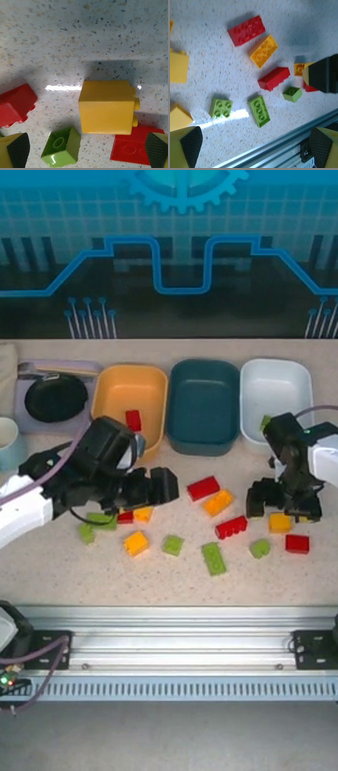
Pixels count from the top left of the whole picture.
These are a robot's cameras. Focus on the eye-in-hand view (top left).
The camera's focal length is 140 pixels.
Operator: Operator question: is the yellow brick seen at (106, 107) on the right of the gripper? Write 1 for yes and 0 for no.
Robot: 1
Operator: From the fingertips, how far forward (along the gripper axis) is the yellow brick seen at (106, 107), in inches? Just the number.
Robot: 0.5
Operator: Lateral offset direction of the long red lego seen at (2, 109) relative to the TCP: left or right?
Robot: left
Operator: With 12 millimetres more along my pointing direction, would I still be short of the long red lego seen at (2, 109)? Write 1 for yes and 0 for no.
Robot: 1
